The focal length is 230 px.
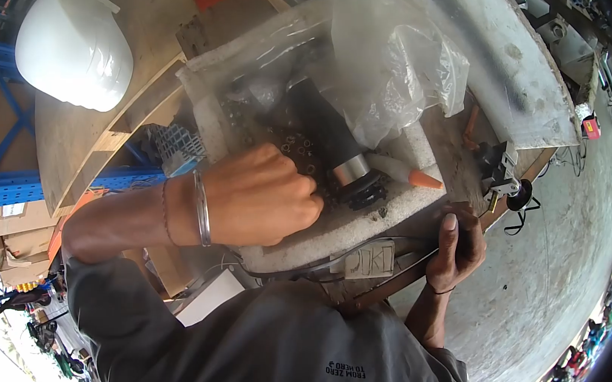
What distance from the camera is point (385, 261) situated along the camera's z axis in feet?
0.859

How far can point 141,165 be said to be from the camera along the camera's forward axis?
1313 mm

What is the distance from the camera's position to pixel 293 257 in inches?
8.21

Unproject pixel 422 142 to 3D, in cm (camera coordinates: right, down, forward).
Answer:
(10.6, -4.3, 18.9)

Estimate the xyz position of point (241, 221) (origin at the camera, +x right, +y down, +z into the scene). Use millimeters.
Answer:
(-44, 22, 157)

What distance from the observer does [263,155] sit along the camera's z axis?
17.8 centimetres

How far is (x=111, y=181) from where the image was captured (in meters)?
0.930

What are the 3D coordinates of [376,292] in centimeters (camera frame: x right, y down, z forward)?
(10.5, 15.1, 31.0)

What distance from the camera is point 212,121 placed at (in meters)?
0.204

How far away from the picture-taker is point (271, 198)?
16.4cm

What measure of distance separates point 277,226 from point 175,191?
0.080m

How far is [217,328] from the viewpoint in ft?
0.782

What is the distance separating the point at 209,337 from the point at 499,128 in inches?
18.27

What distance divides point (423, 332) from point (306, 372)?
0.878 ft

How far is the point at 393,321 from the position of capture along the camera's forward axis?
1.019ft
